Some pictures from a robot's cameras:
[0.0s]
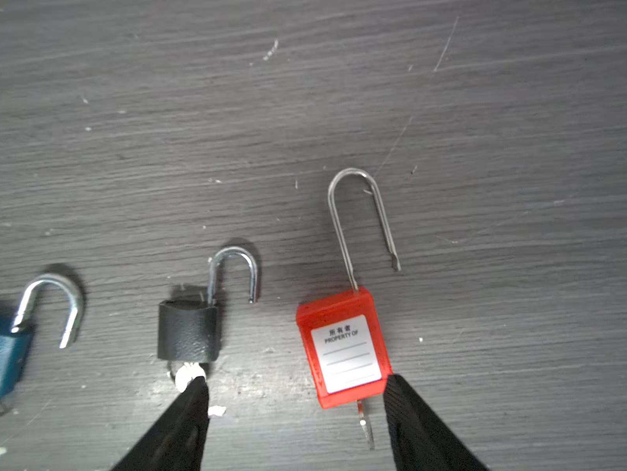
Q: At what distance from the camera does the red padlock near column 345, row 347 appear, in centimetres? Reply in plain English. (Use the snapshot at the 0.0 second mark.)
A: It's 12.8 cm away.
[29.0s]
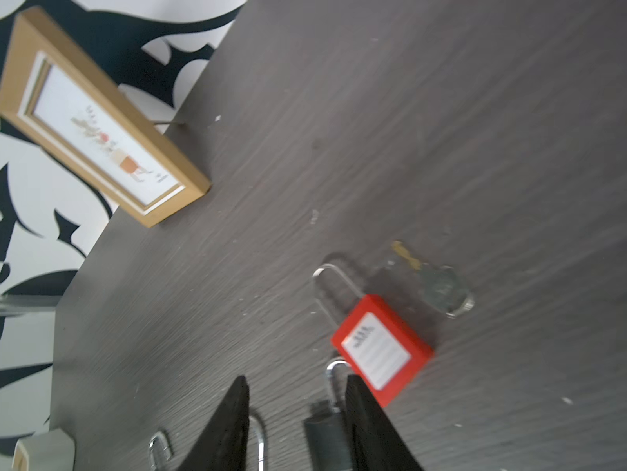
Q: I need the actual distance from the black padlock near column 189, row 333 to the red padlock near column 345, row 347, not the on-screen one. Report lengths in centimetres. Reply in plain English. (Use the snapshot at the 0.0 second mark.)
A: I'd say 8.0 cm.
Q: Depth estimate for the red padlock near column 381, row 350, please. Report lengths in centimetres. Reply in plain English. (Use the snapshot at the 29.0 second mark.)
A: 15.0 cm or so.
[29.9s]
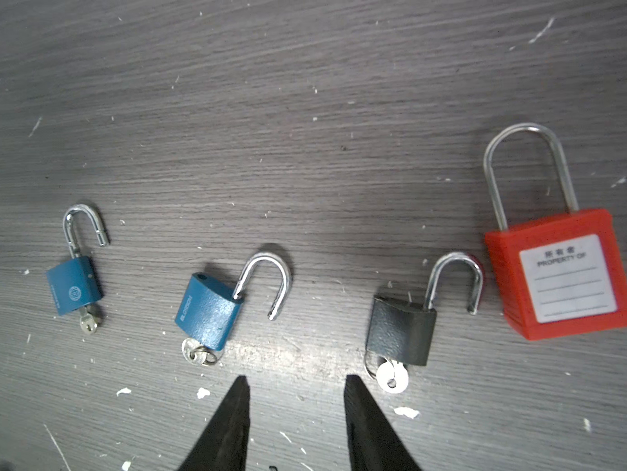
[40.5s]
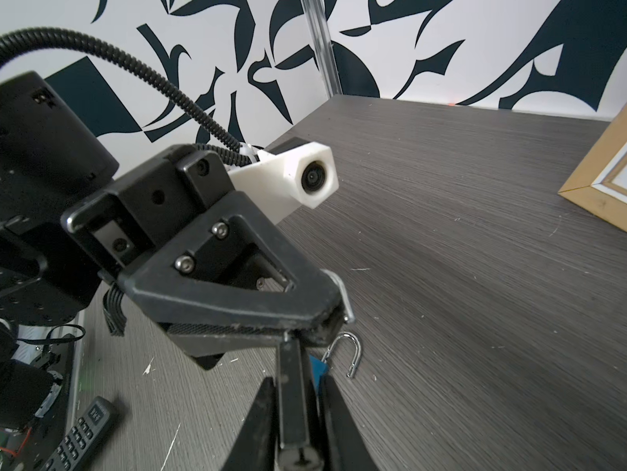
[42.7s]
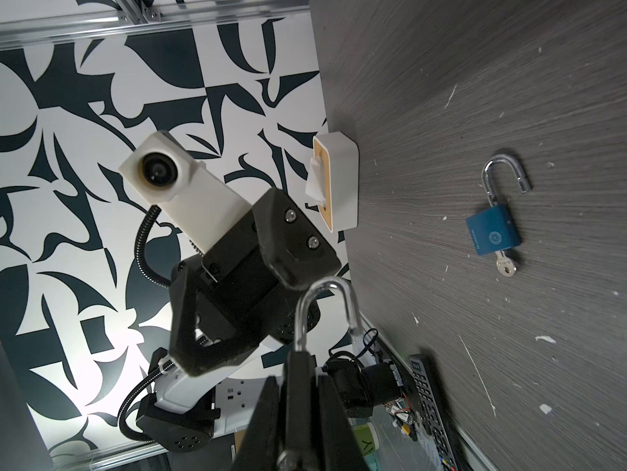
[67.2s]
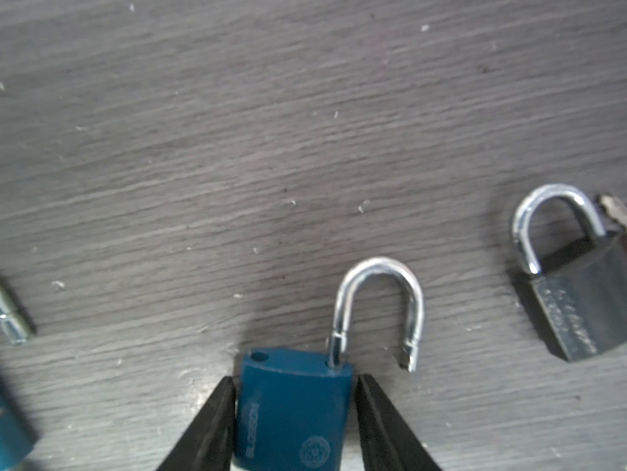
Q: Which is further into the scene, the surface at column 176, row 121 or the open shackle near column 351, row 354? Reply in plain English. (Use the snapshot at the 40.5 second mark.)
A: The surface at column 176, row 121.
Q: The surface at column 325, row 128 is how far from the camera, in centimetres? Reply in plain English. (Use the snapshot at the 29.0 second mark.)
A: It's 22.8 cm away.
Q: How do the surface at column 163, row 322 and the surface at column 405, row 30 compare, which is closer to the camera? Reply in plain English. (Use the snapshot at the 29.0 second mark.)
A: The surface at column 405, row 30, I think.
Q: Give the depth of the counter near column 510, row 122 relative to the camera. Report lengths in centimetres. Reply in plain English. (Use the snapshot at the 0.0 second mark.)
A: The counter near column 510, row 122 sits about 14.7 cm away.
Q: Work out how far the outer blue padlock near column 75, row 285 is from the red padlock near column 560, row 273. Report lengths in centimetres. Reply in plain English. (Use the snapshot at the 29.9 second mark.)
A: Just about 29.2 cm.
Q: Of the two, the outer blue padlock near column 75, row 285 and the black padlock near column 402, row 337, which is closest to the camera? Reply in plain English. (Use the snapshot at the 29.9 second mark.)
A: The black padlock, by the look of it.
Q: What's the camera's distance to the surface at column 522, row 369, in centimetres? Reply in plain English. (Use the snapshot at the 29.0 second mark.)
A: Estimated at 13.1 cm.
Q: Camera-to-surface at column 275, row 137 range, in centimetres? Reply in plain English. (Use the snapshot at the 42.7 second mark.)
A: About 71.7 cm from the camera.
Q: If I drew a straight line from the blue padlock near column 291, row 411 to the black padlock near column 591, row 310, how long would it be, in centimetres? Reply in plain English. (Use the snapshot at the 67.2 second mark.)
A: roughly 9.7 cm
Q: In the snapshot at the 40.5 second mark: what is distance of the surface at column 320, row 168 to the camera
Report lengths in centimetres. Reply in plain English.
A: 17.8 cm or so.
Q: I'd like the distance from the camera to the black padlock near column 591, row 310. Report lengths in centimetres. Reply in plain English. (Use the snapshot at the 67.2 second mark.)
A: Around 8.6 cm.
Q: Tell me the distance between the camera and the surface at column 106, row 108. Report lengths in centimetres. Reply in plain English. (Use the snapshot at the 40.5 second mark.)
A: Maybe 49.4 cm.
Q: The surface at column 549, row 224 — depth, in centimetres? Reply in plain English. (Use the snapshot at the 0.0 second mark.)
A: Approximately 14.9 cm.
